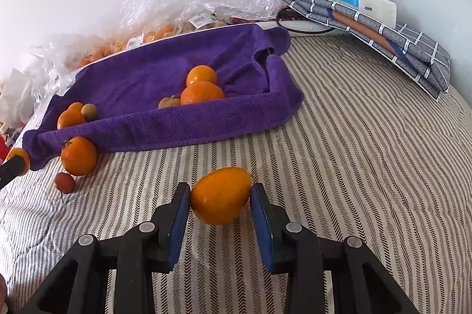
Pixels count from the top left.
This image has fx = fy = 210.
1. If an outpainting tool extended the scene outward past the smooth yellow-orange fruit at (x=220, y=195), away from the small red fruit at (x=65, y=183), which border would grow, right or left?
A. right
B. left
A
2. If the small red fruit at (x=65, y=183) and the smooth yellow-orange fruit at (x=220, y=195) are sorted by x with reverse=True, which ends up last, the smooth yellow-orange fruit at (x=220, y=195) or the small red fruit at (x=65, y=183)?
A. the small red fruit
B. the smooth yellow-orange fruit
A
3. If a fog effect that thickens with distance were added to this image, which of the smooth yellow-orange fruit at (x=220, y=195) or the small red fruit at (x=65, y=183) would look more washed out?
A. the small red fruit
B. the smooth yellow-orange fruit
A
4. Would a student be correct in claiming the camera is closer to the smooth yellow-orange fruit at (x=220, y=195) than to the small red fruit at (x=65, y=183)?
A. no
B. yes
B
